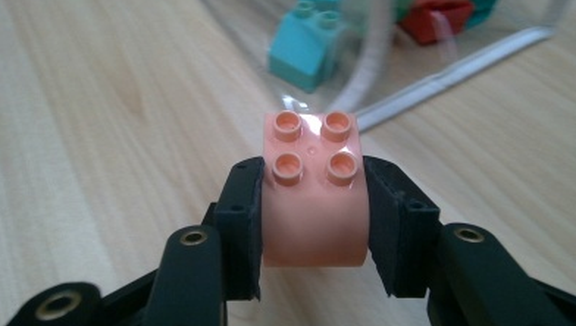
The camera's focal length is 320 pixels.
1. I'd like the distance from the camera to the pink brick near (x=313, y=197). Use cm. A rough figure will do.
8 cm
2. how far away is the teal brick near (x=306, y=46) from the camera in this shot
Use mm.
172 mm
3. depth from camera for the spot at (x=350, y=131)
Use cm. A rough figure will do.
9 cm
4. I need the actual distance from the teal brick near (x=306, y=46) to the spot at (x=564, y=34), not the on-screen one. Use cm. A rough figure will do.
20 cm
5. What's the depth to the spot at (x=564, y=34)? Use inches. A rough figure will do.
9 in
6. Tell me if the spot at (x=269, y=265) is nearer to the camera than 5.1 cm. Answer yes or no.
no
